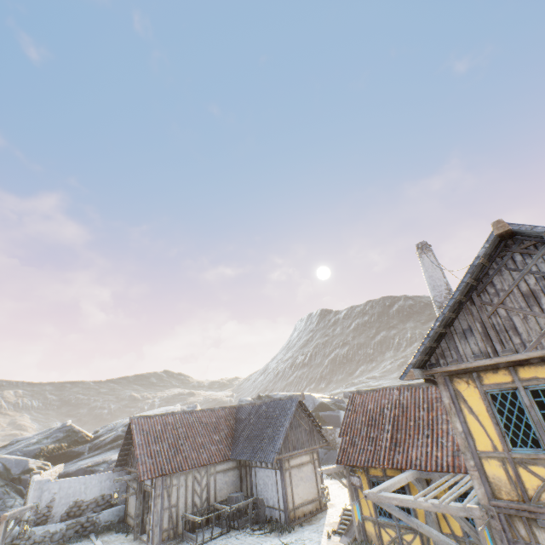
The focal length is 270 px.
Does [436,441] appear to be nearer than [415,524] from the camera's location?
No

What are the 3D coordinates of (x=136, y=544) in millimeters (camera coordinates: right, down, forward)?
(-7068, 14158, 14180)

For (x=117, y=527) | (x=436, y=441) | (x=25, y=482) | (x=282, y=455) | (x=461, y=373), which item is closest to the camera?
(x=461, y=373)

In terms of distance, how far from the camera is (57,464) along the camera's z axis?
2752 cm

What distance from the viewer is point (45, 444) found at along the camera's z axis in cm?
2781

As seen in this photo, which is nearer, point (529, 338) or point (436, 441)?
point (529, 338)

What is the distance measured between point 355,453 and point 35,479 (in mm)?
22359

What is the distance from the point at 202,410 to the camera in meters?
20.2

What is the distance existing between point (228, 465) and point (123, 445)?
23.1 feet

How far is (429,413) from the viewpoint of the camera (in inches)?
450

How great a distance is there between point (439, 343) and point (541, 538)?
415cm

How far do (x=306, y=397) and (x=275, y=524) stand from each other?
22701mm

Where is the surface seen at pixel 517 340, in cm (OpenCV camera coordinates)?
(572, 158, 636)

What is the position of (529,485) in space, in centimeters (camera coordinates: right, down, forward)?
(559, 464, 593)

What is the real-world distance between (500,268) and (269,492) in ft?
53.3

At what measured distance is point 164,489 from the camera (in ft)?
48.1

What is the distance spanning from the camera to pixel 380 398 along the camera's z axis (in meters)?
13.5

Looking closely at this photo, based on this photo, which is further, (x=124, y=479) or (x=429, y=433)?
(x=124, y=479)

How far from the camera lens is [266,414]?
1812 cm

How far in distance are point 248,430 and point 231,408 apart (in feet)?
12.4

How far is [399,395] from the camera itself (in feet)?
42.5

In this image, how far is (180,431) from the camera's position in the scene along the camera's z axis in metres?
17.8

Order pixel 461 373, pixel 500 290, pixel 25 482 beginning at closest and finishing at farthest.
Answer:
pixel 500 290, pixel 461 373, pixel 25 482
